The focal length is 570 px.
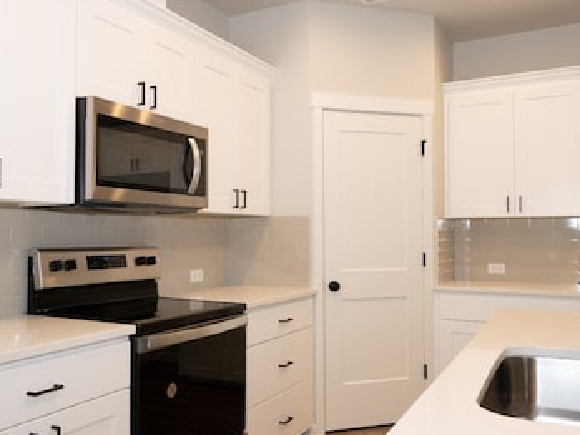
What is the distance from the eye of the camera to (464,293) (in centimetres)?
372

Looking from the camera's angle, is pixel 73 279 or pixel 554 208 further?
pixel 554 208

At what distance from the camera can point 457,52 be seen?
4.54 meters

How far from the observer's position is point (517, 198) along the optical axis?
3.86 meters

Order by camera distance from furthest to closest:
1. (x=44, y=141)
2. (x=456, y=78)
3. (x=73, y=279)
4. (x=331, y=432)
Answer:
(x=456, y=78), (x=331, y=432), (x=73, y=279), (x=44, y=141)

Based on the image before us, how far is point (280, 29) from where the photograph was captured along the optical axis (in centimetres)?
372

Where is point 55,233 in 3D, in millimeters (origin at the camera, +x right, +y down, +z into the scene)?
(-1026, 70, 2471)

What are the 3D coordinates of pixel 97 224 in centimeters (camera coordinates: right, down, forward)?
(-92, 4, 270)

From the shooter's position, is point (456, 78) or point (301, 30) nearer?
point (301, 30)

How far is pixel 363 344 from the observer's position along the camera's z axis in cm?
365

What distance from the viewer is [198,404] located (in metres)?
2.36

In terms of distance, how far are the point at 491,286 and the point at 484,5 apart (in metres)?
1.86

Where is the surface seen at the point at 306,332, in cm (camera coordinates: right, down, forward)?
(10, 69, 340)

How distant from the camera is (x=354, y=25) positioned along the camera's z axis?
3.72 metres

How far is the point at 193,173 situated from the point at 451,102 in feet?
7.20

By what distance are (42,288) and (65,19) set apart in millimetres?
1065

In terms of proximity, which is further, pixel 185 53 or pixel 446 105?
pixel 446 105

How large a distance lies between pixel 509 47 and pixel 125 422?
3.81 metres

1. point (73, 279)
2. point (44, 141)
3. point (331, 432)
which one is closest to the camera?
point (44, 141)

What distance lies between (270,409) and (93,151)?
1647 millimetres

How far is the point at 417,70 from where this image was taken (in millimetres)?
3856

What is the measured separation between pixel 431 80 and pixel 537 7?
0.83 m

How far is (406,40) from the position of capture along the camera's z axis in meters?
3.85
